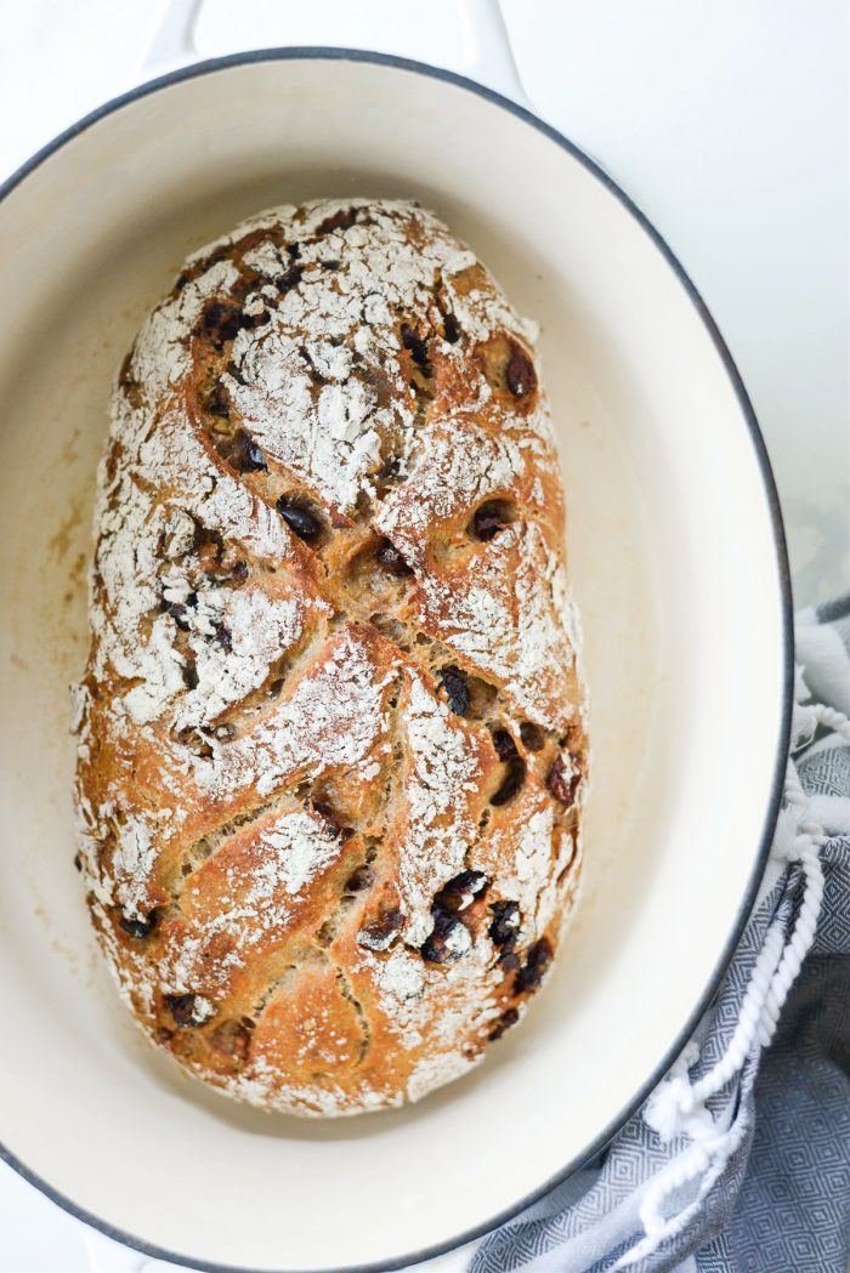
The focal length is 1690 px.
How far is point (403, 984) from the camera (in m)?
0.439
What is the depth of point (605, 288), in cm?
46.2
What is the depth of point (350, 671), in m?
0.427
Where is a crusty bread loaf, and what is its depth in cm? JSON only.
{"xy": [330, 665], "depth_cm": 42.7}
